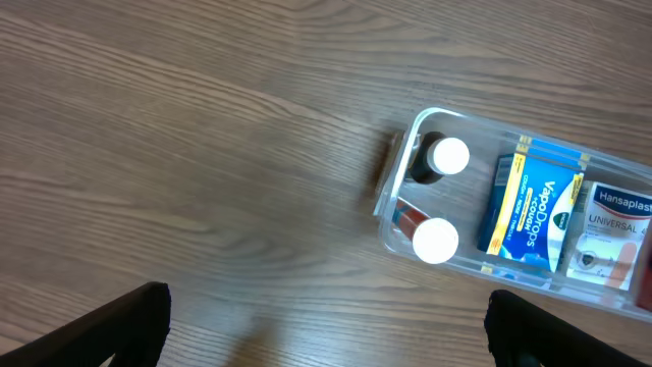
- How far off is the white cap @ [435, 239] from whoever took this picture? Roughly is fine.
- The white cap @ [435, 239] sits about 10 inches away.
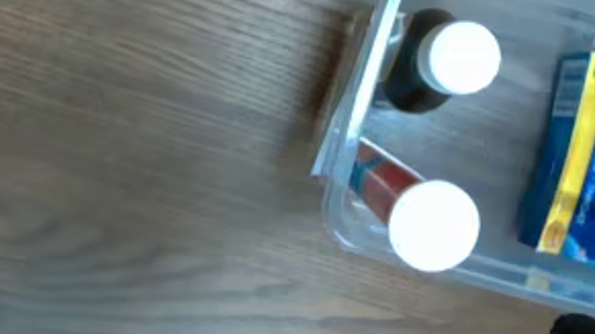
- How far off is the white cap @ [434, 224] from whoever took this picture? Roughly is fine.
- The white cap @ [434, 224] sits about 10 inches away.
